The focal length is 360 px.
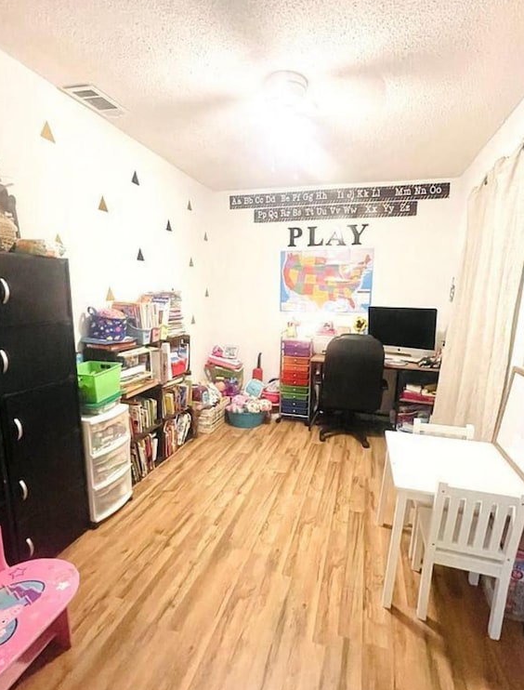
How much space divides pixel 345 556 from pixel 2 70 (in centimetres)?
297

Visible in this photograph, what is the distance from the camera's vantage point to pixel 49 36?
67.1 inches

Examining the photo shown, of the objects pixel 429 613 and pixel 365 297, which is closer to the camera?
pixel 429 613

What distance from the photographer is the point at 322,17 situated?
151 centimetres

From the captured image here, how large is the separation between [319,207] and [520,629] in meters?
3.57

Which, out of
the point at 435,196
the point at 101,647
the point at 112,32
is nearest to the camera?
the point at 101,647

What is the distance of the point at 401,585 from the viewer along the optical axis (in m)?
1.68

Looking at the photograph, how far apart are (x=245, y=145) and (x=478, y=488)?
2692 mm

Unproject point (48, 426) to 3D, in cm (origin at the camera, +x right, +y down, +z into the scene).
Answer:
(-104, 40, 179)

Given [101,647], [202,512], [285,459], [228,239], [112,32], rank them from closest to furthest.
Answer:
[101,647] → [112,32] → [202,512] → [285,459] → [228,239]

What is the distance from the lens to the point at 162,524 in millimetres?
2125

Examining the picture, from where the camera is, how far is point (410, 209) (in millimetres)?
3613

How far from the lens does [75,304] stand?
2.35 meters

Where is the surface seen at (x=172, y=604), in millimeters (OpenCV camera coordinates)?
(-397, 1156, 1564)

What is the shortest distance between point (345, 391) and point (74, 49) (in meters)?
2.78

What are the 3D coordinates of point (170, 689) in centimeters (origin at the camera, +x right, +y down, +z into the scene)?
(-32, 120, 121)

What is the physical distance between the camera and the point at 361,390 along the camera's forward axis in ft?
10.2

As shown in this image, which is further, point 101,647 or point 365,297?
point 365,297

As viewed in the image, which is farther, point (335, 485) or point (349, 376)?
point (349, 376)

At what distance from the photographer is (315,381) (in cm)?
374

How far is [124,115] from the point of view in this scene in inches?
95.9

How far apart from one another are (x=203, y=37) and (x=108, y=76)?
65 centimetres

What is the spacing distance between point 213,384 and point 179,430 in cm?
85
